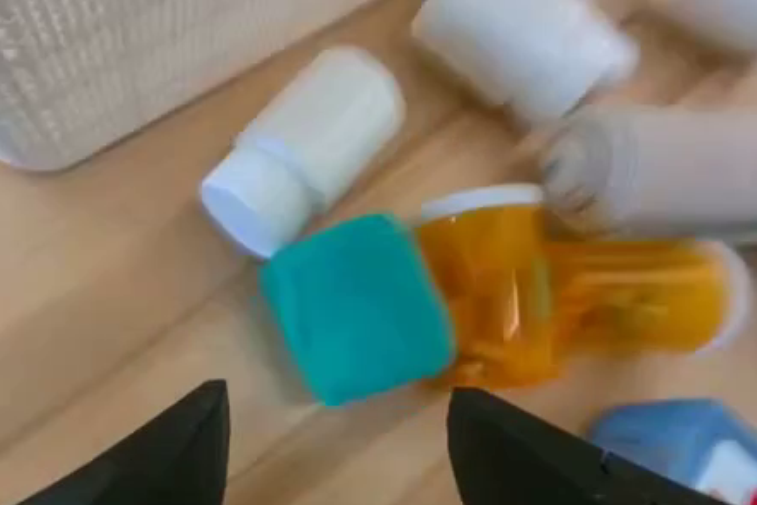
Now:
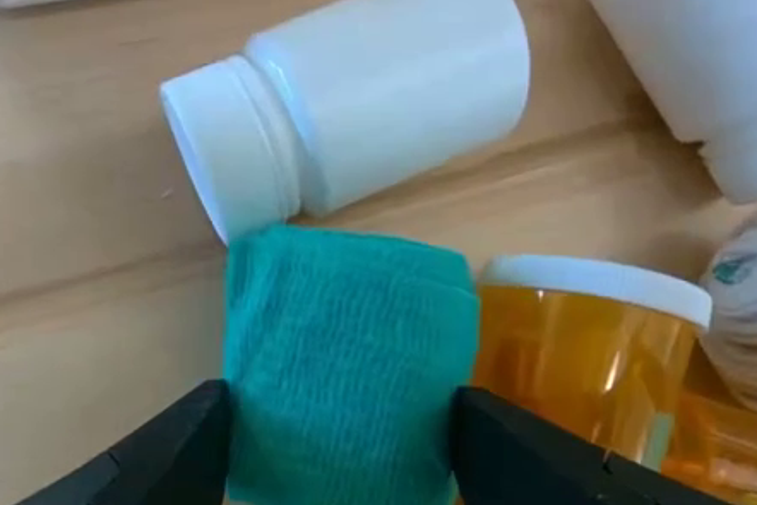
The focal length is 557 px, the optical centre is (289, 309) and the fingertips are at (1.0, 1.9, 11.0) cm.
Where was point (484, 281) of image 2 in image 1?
[419, 223]
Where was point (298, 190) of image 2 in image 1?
[308, 207]
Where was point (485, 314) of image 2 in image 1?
[425, 243]
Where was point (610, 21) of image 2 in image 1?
[433, 49]
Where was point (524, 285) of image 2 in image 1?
[441, 216]
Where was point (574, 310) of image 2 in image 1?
[476, 219]
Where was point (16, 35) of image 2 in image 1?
[71, 182]
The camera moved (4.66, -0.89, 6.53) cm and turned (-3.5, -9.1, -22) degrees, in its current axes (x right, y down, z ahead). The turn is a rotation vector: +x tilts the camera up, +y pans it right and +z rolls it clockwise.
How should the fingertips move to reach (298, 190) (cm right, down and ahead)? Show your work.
Same point in image 1: (308, 207)
Lens distortion: small
With the camera's turn undone = (308, 207) rotated by (3.5, 9.1, 22) degrees = (442, 202)
Disparity in x = 442 - 298 = 144 px
Pixels from centre = 442 - 289 = 153 px
Depth = (focal length · move right - pixels from centre · move ahead) / disparity = (557 · 4.66 - 153 · 6.53) / 144 = (2595.62 - 999.09) / 144 = 1596.53 / 144 = 11.1 cm
Right of the camera = (x - centre x) · depth / focal length = (298 - 289) · 11.1 / 557 = 0.2 cm
Down from the camera = (y - centre y) · depth / focal length = (190 - 309) · 11.1 / 557 = -2.4 cm
Offset = (right, down, depth) - fingertips = (0.2, -2.4, 11.1) - (1.0, 1.9, 11.0) = (-0.8, -4.3, 0.1) cm
If I closed now, would that point be between the fingertips? no
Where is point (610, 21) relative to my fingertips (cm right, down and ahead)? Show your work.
Same point in image 1: (433, 49)
Lens distortion: small
With the camera's turn undone = (433, 49) rotated by (3.5, 9.1, 22) degrees = (641, 86)
Disparity in y = 86 - 21 = 65 px
Pixels from centre = 86 - 309 = -223 px
Depth = (focal length · move down - pixels from centre · move ahead) / disparity = (557 · (-0.89) - (-223) · 6.53) / 65 = (-495.73 - (-1456.19)) / 65 = 960.46 / 65 = 14.8 cm
Right of the camera ≈ 8.7 cm
Down from the camera ≈ -7.8 cm
Offset = (right, down, depth) - fingertips = (8.7, -7.8, 14.8) - (1.0, 1.9, 11.0) = (7.7, -9.7, 3.8) cm
If I closed now, would that point be between the fingertips? no
